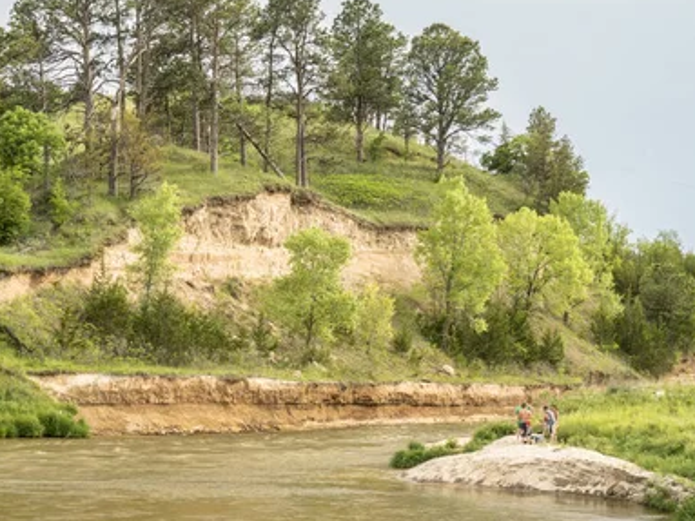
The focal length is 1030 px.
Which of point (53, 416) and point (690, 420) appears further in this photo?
point (53, 416)

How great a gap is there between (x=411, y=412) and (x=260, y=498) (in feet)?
127

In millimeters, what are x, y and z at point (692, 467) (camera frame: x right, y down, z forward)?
(10326, 6211, 30349)

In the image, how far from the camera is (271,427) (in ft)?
198

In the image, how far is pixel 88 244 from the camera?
6732 centimetres

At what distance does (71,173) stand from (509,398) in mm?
36255

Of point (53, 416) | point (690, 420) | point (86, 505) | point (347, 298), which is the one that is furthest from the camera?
point (347, 298)

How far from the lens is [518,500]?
30.9 m

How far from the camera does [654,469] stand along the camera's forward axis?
31.8 m

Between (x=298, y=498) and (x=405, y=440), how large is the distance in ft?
76.8

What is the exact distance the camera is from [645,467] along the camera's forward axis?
32.2 meters

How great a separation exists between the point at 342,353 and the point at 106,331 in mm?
18252

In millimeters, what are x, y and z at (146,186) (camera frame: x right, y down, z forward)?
(-14833, -5522, 77053)

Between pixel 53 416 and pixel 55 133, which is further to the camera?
pixel 55 133

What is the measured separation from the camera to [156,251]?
217 feet

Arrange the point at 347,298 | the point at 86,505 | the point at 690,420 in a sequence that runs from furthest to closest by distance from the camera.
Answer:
the point at 347,298
the point at 690,420
the point at 86,505

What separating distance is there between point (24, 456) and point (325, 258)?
105ft

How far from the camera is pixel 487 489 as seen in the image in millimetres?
33465

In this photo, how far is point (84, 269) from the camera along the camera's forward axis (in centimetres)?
6567

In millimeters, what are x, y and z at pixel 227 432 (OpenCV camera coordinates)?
(-6490, 9389, 57078)

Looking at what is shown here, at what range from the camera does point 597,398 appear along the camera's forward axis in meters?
53.5

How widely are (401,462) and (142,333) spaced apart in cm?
2595
